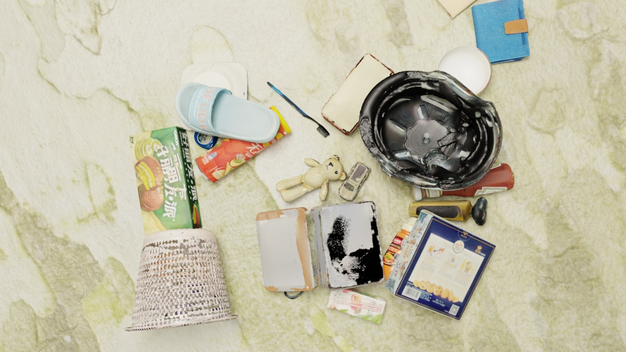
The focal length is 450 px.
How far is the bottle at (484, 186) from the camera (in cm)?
96.0
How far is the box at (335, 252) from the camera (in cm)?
95.7
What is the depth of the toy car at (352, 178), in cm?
99.4
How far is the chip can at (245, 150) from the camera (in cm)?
100.3
